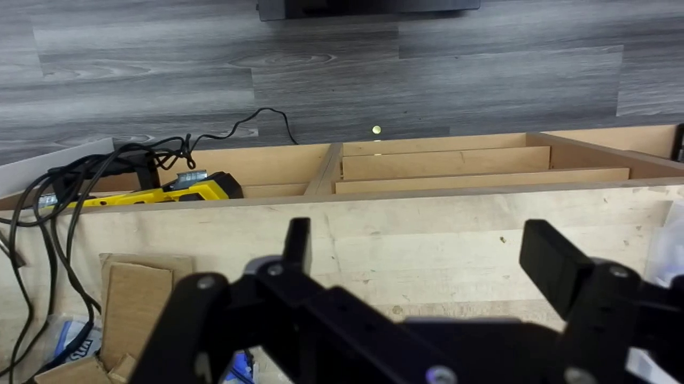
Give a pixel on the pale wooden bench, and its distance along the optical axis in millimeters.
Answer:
(411, 240), 470 millimeters

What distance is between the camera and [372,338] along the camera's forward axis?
0.269 ft

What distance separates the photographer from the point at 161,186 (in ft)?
2.33

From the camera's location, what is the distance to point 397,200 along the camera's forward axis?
1.502 feet

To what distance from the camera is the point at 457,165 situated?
1.11m

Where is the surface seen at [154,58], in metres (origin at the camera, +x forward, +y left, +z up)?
(1.360, 0.659, 0.468)

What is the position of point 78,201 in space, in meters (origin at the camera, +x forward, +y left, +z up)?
(0.475, 0.322, -0.010)

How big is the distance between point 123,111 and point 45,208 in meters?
1.07

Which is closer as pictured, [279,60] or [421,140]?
[421,140]

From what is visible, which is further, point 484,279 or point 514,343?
point 484,279

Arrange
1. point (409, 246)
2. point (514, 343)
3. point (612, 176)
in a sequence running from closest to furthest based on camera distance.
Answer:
point (514, 343) → point (409, 246) → point (612, 176)

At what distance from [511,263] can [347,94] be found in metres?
1.00

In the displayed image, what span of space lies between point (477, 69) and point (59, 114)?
149.5 centimetres

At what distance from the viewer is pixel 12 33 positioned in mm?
1362

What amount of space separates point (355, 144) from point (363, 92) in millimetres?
204

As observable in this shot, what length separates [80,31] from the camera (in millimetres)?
1351

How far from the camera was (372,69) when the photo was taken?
133.9 cm

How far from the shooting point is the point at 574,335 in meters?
0.08
